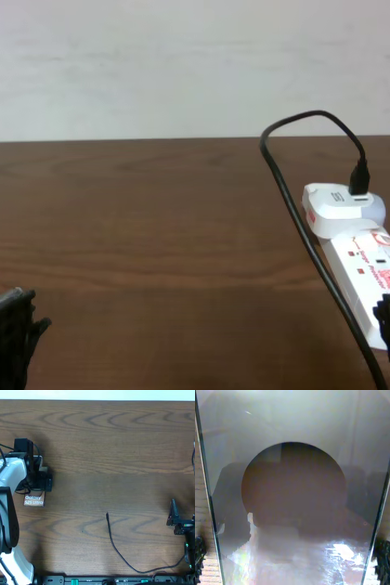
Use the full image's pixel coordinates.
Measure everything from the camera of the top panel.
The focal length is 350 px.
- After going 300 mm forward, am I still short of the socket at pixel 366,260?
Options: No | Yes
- No
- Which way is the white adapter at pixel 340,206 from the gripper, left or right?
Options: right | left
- right
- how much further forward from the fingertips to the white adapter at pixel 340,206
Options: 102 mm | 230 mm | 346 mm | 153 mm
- 230 mm
